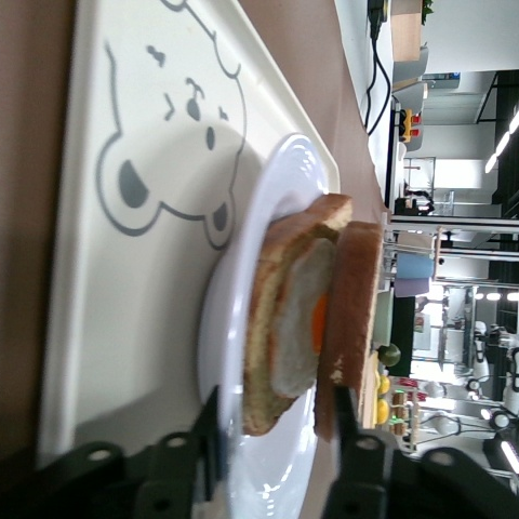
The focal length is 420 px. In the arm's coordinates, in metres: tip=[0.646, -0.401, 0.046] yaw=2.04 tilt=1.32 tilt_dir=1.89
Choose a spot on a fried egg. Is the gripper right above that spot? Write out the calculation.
Fried egg: pixel (310, 324)
Where the gripper would land: (167, 406)
Gap right in the picture ≈ 0.033 m
Gap up in the picture ≈ 0.028 m
Picture right, in the arm's axes = (cos(yaw), sin(yaw)) = (cos(2.04), sin(2.04)) = (-0.452, 0.892)
Picture up, in the arm's axes = (-sin(yaw), cos(yaw)) = (-0.892, -0.452)
Move = gap right × picture right + gap up × picture up = 0.033 × (-0.452, 0.892) + 0.028 × (-0.892, -0.452) = (-0.040, 0.017) m
Goal = tip + move = (0.646, -0.401) + (-0.040, 0.017) = (0.606, -0.384) m
Distance to move = √((-0.040)² + 0.017²) = 0.043 m
Lined up (within 0.02 m)? 0.043 ≥ 0.02, so no
